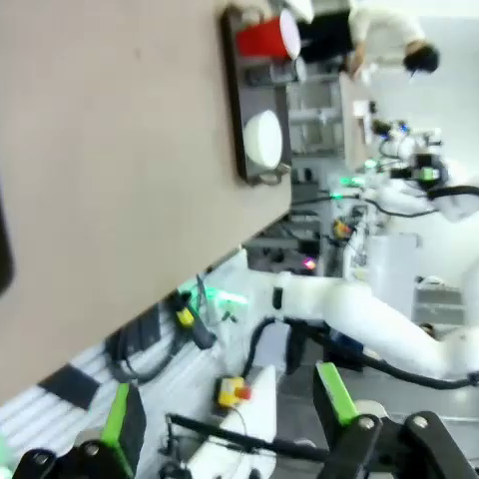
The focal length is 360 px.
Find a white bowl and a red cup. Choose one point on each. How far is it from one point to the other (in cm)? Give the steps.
White bowl: pixel (261, 132), depth ≈ 68.2 cm
Red cup: pixel (274, 39), depth ≈ 60.8 cm
Gap across the image ≈ 17.4 cm
Depth gap = 68.2 - 60.8 = 7.4 cm
Total distance = √(gap across the image² + depth gap²) = √(17.4² + 7.4²) = 18.9 cm
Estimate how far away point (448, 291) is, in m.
4.042
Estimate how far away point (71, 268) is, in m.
0.392
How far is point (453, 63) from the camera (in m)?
2.969
